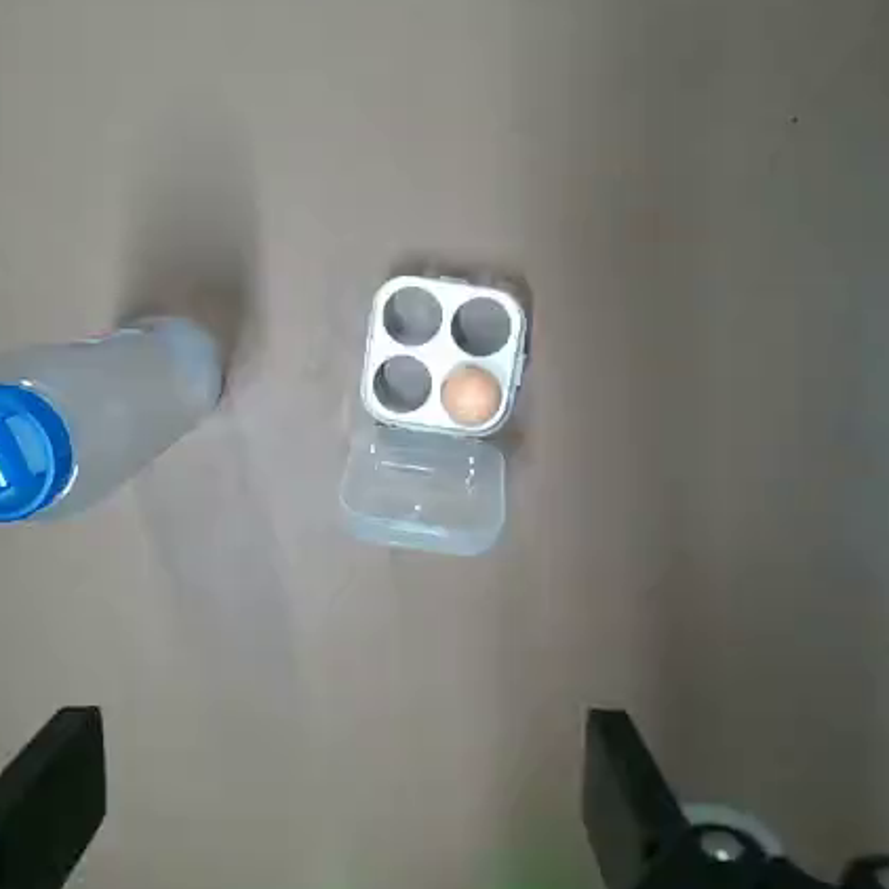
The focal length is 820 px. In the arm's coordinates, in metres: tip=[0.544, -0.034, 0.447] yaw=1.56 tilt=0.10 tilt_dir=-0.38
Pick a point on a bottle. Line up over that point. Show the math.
Bottle: at (51, 426)
Spot straight below the gripper: (413, 396)
Gap right in the picture ≈ -0.158 m
Gap up in the picture ≈ 0.016 m, after correcting for the viewing angle (in raw pixels, the point is below the landing spot)
Picture right, in the arm's axes = (cos(yaw), sin(yaw)) = (cos(1.56), sin(1.56)) = (0.011, 1.000)
Picture up, in the arm's axes = (-sin(yaw), cos(yaw)) = (-1.000, 0.011)
Move = gap right × picture right + gap up × picture up = -0.158 × (0.011, 1.000) + 0.016 × (-1.000, 0.011) = (-0.018, -0.158) m
New position = tip + move = (0.544, -0.034) + (-0.018, -0.158) = (0.526, -0.192) m
Length of the move = √((-0.018)² + (-0.158)²) = 0.159 m
Lined up before the move (within 0.02 m)? 0.159 ≥ 0.02, so no
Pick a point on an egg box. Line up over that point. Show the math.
Egg box: at (443, 354)
Spot straight below the gripper: (413, 396)
Gap right in the picture ≈ 0.021 m
Gap up in the picture ≈ 0.030 m
Picture right, in the arm's axes = (cos(yaw), sin(yaw)) = (cos(1.56), sin(1.56)) = (0.011, 1.000)
Picture up, in the arm's axes = (-sin(yaw), cos(yaw)) = (-1.000, 0.011)
Move = gap right × picture right + gap up × picture up = 0.021 × (0.011, 1.000) + 0.030 × (-1.000, 0.011) = (-0.030, 0.021) m
New position = tip + move = (0.544, -0.034) + (-0.030, 0.021) = (0.514, -0.013) m
Length of the move = √((-0.030)² + 0.021²) = 0.037 m
Lined up before the move (within 0.02 m)? 0.037 ≥ 0.02, so no
